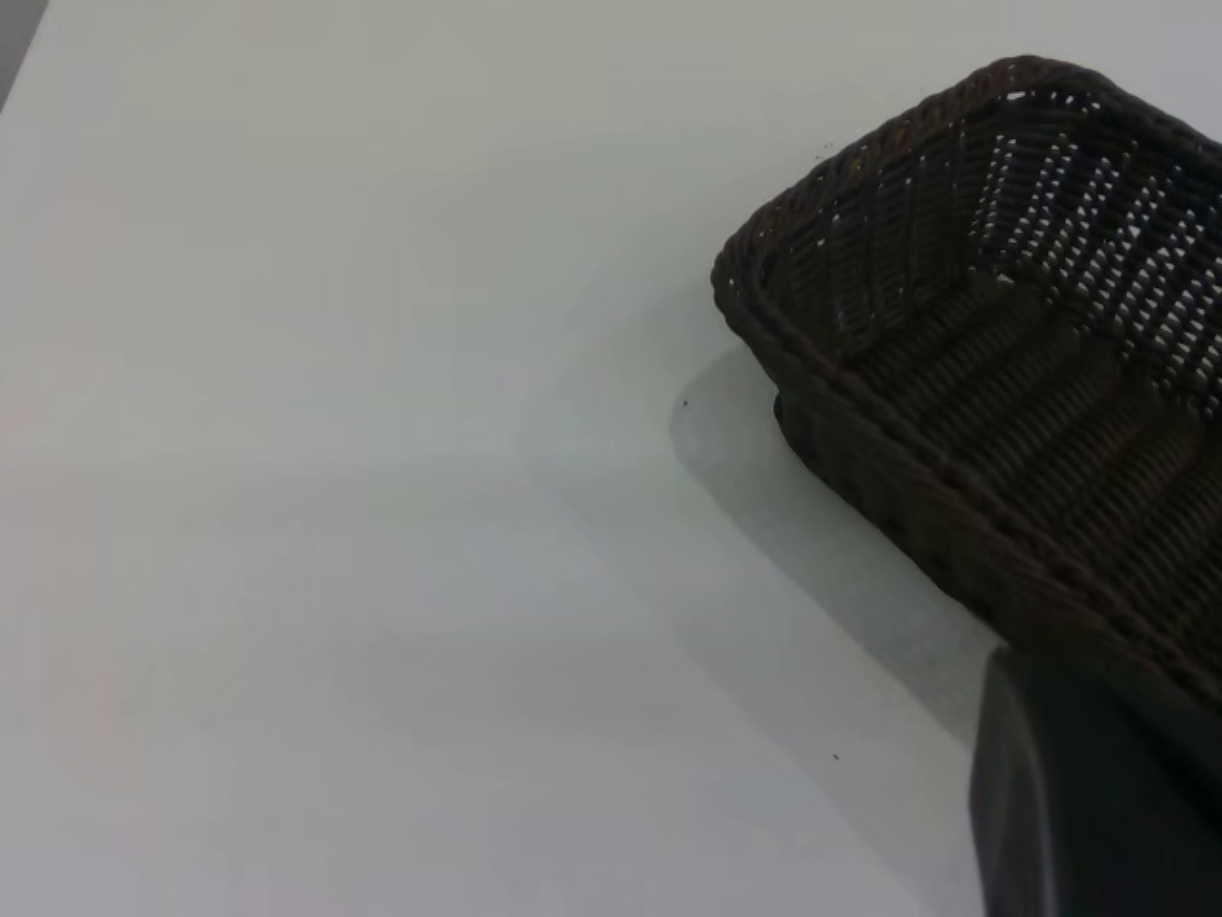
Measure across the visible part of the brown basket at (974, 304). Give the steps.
Real size ≈ 21.3 cm
Opposite edges: (967, 81), (967, 602)
Apparent size = 602 - 81 = 521 px
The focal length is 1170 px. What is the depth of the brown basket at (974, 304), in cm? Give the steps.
Depth = focal length · real size / apparent size = 1170 · 21.3 / 521 = 47.8 cm
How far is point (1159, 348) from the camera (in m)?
0.506
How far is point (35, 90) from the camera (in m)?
0.596
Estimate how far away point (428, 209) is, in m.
0.559
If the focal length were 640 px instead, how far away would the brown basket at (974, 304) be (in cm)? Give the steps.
Depth = focal length · real size / apparent size = 640 · 21.3 / 521 = 26.2 cm
